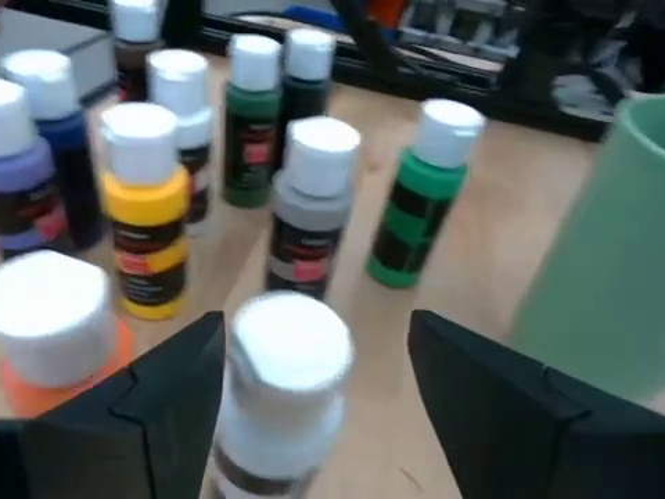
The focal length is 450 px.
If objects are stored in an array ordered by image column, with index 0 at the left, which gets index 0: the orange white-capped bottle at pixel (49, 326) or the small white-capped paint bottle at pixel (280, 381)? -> the orange white-capped bottle
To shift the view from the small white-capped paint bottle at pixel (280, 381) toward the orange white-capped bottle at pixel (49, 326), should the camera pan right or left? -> left
